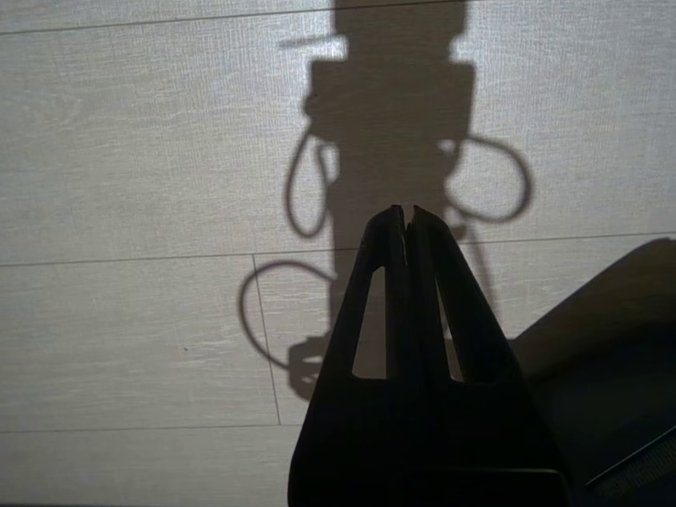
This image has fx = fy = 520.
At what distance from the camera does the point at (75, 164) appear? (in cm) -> 44.5 cm.
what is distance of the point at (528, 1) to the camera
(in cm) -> 37.5 cm.
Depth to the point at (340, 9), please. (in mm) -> 385 mm.
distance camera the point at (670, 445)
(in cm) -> 29.0 cm.
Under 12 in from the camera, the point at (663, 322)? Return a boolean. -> False
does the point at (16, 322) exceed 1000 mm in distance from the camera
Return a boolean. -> False
